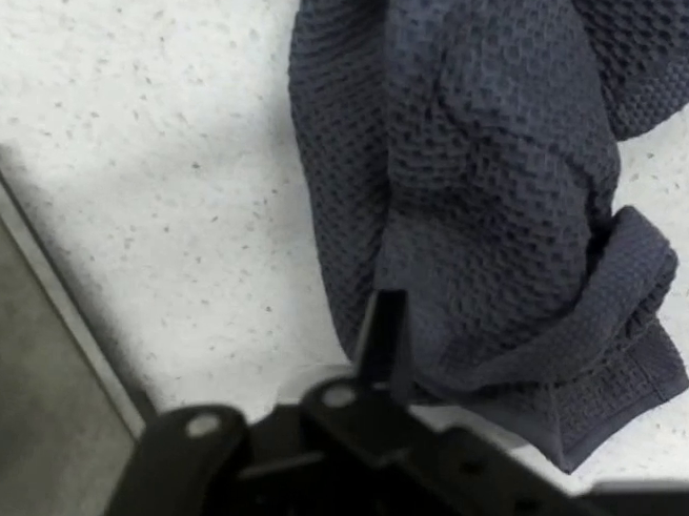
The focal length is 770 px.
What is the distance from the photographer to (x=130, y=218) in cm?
30.0

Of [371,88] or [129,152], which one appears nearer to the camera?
[371,88]

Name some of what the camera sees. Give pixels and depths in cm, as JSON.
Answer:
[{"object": "waffle-textured cloth", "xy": [477, 111], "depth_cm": 20.3}]

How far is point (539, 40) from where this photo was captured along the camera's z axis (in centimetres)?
21.1

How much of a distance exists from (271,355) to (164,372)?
0.045 metres

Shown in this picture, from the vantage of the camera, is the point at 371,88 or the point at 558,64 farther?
the point at 371,88

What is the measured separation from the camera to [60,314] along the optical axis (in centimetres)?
28.6

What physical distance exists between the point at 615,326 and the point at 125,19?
0.185 metres

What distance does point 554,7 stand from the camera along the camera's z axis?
0.703 ft

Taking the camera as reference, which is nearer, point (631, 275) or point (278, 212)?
point (631, 275)

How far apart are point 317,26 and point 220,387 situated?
0.548ft

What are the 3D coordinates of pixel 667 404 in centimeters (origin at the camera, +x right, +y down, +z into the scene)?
(14.3, 6.6, 32.7)

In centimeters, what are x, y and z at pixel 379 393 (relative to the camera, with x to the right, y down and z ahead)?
(0.5, 2.0, 11.3)

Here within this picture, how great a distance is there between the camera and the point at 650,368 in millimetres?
311

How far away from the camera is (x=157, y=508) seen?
95 mm

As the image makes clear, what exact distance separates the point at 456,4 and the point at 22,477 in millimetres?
190

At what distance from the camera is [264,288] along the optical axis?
1.022 feet

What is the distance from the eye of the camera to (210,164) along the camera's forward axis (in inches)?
11.26
